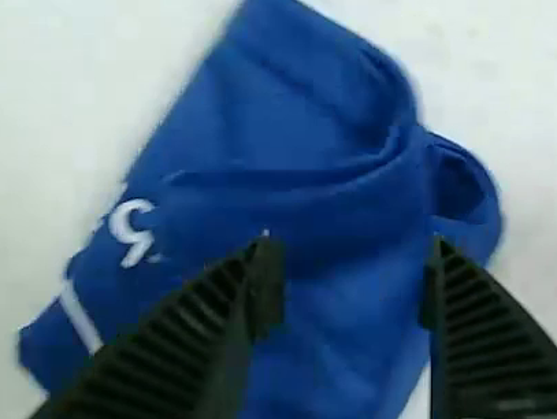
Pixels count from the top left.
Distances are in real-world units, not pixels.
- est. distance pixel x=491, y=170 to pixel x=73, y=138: 152 millimetres
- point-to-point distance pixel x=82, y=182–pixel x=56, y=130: 21 millimetres
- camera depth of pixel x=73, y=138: 232 millimetres
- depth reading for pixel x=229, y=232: 192 millimetres
